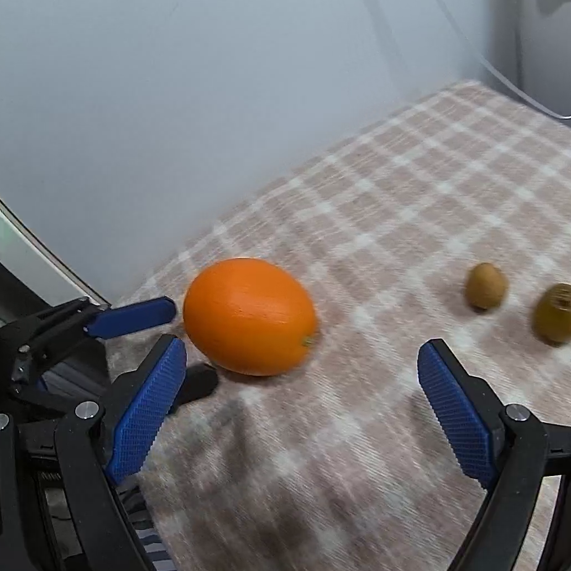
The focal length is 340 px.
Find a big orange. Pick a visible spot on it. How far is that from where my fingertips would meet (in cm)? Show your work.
Where the fingertips would meet: at (302, 344), depth: about 12.9 cm
Big orange: at (249, 316), depth: about 16.5 cm
Ahead = object depth - fingertip depth = 16.5 - 12.9 = 3.6 cm
Right of the fingertips: about -2.6 cm
Down from the fingertips: about -0.4 cm
Total distance = sqrt(ahead^2 + right^2 + down^2) = sqrt(3.6^2 + (-2.6)^2 + (-0.4)^2) = 4.5 cm
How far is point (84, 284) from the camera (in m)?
0.290
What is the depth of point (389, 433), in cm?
14.9
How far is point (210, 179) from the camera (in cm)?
29.1
